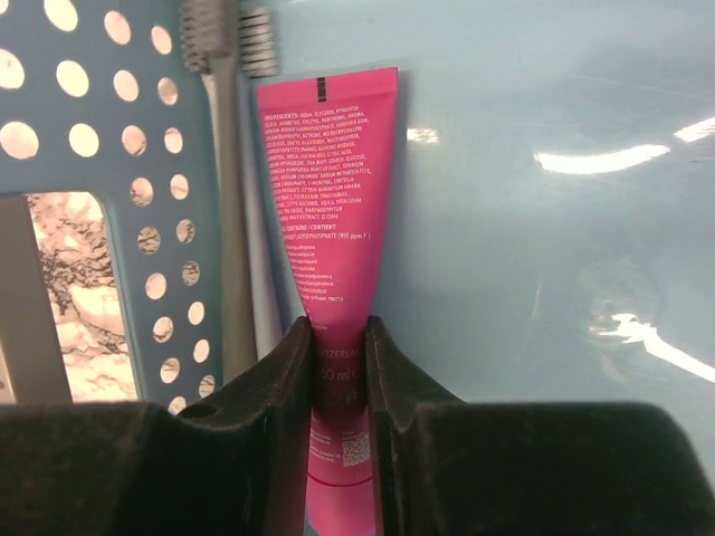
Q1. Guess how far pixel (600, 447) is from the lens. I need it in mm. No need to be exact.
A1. approx. 32 millimetres

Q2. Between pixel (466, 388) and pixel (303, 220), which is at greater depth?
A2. pixel (466, 388)

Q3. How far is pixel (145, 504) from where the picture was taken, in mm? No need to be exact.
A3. approx. 36 millimetres

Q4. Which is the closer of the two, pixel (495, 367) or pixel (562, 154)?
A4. pixel (562, 154)

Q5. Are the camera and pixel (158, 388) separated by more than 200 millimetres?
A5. no

